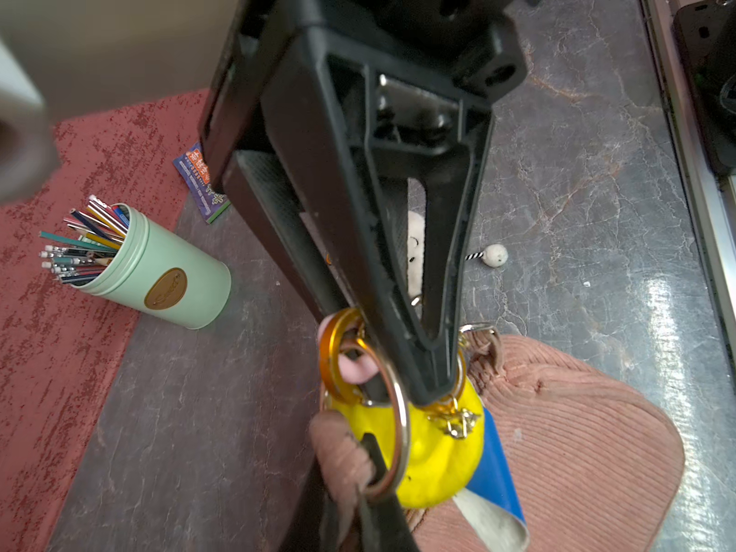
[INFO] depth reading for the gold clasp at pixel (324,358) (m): 0.09
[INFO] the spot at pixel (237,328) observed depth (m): 0.42
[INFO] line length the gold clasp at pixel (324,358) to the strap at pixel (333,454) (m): 0.02
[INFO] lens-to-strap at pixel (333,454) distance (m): 0.07
